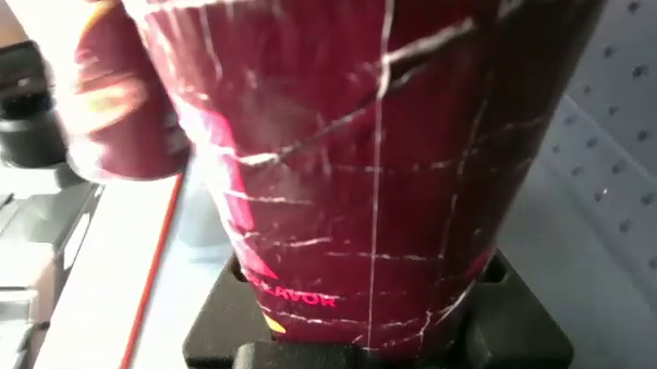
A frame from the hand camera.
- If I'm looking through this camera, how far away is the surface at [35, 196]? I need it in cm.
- ~43.7 cm.
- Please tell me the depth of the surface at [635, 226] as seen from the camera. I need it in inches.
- ~8.2 in.
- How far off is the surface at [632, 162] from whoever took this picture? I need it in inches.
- ~8.2 in.
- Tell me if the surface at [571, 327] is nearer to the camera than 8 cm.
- No.
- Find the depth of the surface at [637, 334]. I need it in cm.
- ~20.0 cm.
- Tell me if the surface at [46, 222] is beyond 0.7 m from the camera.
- No.
